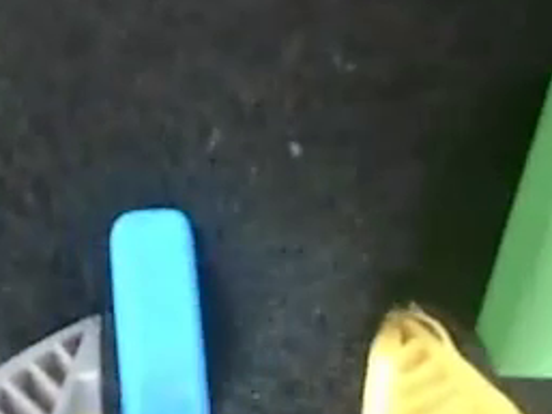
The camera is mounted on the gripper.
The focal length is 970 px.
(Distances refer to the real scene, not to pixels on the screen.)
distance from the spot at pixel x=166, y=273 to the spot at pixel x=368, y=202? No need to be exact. 23 mm
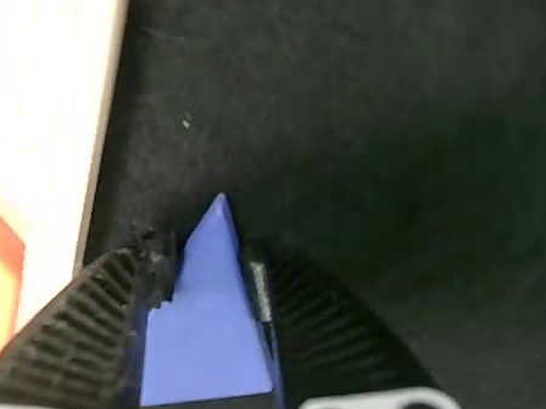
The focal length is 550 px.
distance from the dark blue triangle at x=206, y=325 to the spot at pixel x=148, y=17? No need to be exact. 72 mm
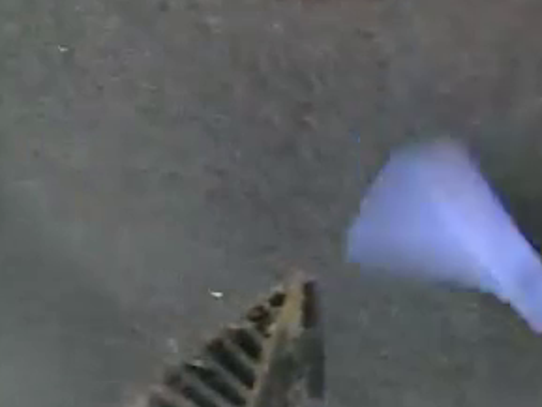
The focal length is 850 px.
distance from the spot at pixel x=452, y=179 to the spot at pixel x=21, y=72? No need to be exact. 94 mm
